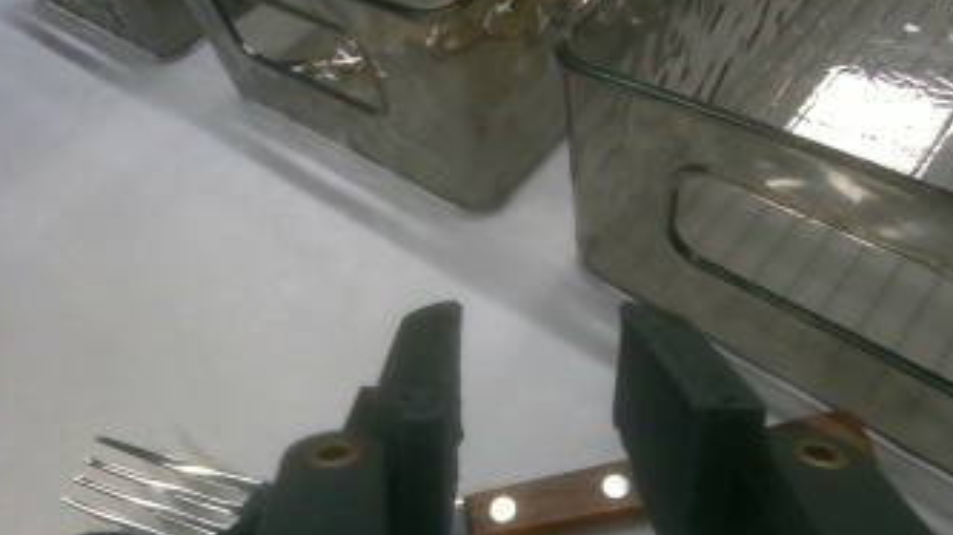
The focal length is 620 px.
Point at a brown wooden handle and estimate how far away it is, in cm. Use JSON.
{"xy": [579, 502], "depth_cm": 14.8}
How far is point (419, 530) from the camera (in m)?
0.073
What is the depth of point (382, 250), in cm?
21.6
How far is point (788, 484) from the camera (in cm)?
6.3
